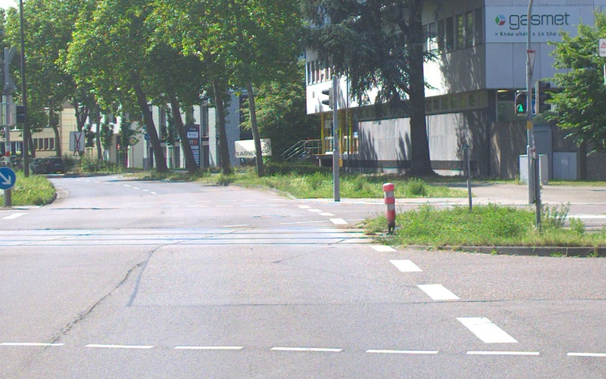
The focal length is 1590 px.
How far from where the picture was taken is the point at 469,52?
70.8 meters

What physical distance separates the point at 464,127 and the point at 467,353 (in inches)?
2480

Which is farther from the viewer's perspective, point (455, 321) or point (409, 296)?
point (409, 296)

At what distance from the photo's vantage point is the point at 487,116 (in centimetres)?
6981

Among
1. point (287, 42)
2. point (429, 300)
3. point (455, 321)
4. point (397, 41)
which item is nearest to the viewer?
point (455, 321)

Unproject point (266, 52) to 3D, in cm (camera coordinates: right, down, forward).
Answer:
(-142, -533, 6207)

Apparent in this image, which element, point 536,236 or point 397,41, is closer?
point 536,236

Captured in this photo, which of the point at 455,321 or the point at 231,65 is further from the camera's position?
the point at 231,65

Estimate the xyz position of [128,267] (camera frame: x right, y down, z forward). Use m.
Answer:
(-2.07, 0.93, 18.93)

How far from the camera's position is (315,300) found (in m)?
15.0

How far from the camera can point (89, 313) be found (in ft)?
46.6

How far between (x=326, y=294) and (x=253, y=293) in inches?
28.6

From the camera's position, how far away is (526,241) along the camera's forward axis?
19997 mm

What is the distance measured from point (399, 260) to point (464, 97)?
2159 inches

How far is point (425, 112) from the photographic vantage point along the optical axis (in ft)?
223

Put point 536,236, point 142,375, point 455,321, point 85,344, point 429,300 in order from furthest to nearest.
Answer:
1. point 536,236
2. point 429,300
3. point 455,321
4. point 85,344
5. point 142,375

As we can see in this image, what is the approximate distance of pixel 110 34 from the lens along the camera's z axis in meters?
73.5

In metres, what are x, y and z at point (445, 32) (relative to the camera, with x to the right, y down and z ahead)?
(5.90, -6.46, 65.58)

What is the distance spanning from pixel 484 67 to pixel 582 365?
191ft

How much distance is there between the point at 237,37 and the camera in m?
64.1

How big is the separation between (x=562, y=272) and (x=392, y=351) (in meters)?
6.38

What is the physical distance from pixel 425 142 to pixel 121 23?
1494 centimetres

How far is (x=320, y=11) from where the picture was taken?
221ft
